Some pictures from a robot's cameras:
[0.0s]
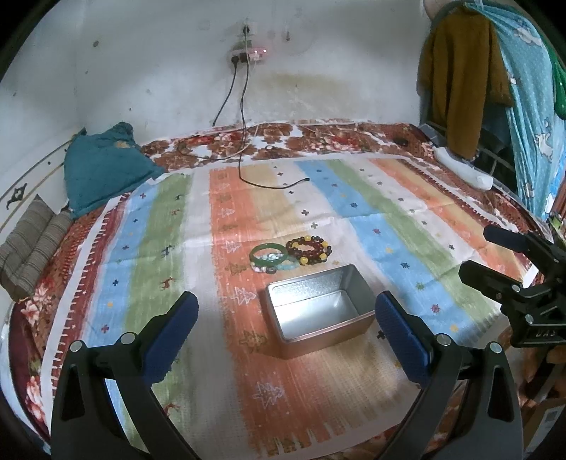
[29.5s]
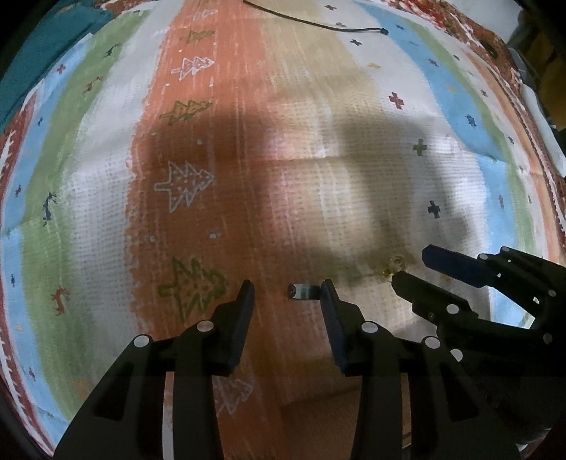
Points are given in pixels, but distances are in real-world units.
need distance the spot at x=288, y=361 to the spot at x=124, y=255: 123mm
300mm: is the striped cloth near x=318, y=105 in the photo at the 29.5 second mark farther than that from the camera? No
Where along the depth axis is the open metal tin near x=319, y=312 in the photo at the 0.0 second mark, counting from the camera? 323mm
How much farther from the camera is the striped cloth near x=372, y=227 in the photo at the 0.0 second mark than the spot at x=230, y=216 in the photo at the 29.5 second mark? 367mm
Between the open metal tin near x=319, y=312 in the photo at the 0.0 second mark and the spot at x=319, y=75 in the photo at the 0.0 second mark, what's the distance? 1105mm
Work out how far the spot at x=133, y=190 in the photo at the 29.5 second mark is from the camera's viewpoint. 119mm
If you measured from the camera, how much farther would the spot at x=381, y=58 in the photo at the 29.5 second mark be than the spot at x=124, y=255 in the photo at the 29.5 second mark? 67mm
